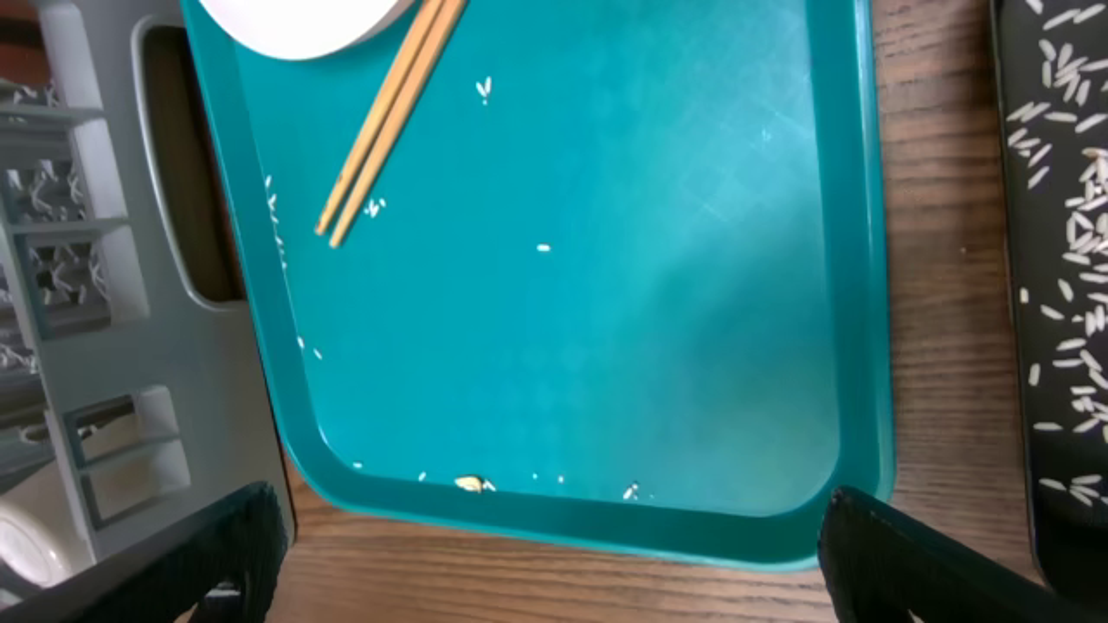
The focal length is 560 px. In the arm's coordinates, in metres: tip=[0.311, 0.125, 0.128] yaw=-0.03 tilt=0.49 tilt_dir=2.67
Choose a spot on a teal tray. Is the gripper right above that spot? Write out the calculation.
Teal tray: at (651, 357)
Going straight down, the gripper lands at: (703, 330)
Offset right in the image ≈ -0.020 m
Offset up in the image ≈ -0.013 m
Image right, in the arm's axes = (cos(yaw), sin(yaw)) = (cos(-0.03), sin(-0.03)) = (1.000, -0.030)
Image up, in the arm's axes = (-sin(yaw), cos(yaw)) = (0.030, 1.000)
Move = offset right × image right + offset up × image up = -0.020 × (1.000, -0.030) + (-0.013) × (0.030, 1.000) = (-0.020, -0.012) m
Goal = tip + move = (0.311, 0.125) + (-0.020, -0.012) = (0.291, 0.113) m
Distance to move = √((-0.020)² + (-0.012)²) = 0.023 m
Lined up (within 0.02 m)? 0.023 ≥ 0.02, so no
